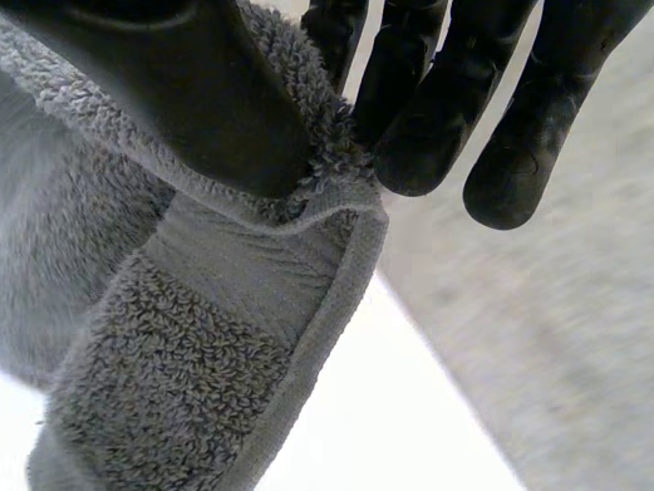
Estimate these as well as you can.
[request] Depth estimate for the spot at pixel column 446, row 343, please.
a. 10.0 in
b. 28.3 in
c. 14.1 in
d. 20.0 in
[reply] b
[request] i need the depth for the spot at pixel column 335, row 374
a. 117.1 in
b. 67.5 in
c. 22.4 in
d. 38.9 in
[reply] c
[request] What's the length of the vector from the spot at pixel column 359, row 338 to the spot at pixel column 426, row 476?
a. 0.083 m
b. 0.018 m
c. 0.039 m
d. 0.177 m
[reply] d
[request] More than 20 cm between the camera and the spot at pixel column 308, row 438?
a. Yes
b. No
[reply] a
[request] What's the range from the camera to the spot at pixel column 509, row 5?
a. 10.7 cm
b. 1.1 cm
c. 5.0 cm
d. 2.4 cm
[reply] a
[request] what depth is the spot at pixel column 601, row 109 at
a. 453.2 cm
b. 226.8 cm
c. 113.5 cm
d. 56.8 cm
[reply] d
